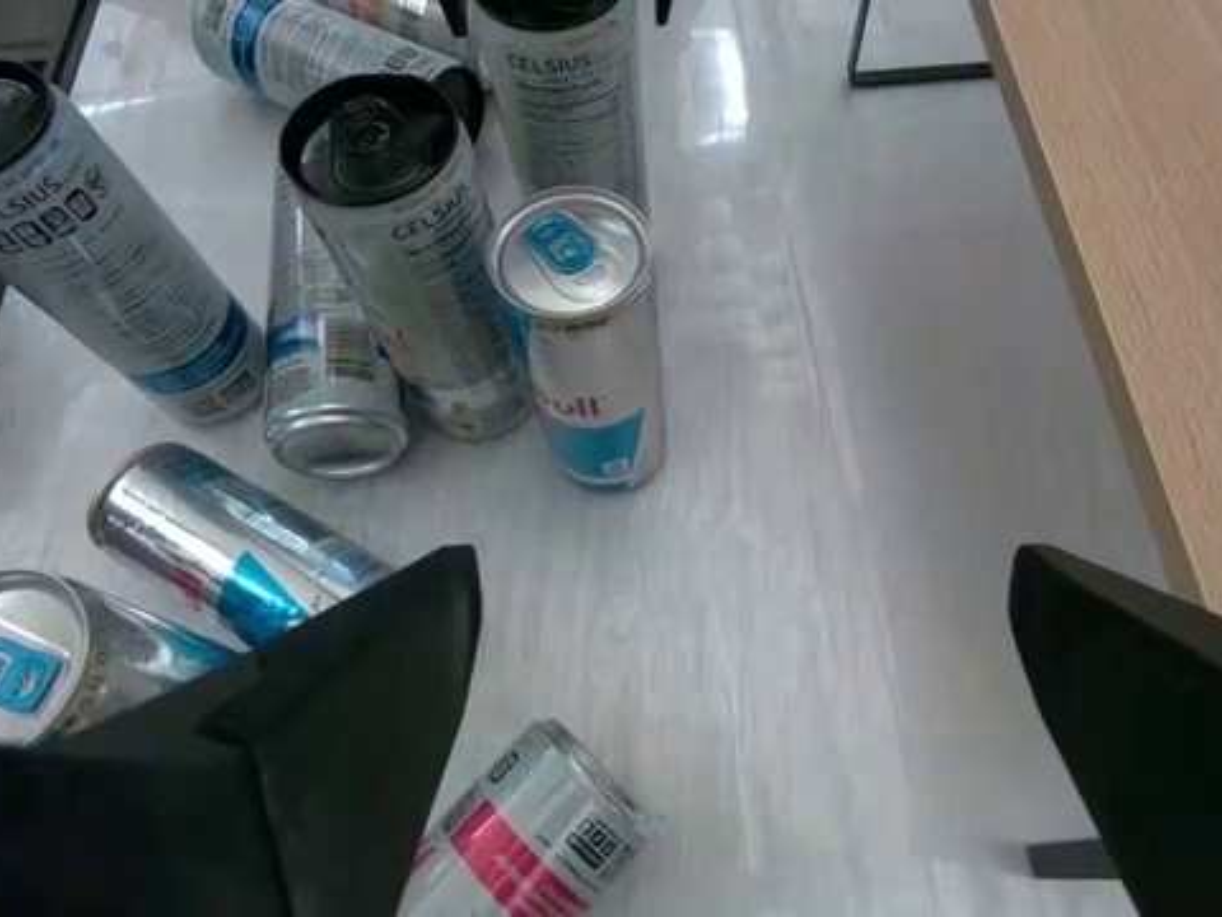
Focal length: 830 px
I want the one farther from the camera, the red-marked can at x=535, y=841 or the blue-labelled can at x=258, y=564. The blue-labelled can
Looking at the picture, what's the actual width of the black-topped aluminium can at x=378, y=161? 5.0 centimeters
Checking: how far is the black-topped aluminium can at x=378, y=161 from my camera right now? 24.7 centimeters
